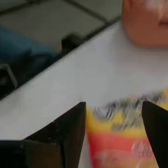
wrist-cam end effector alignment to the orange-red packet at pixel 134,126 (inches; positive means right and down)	[1, 2]
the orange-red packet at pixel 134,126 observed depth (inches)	6
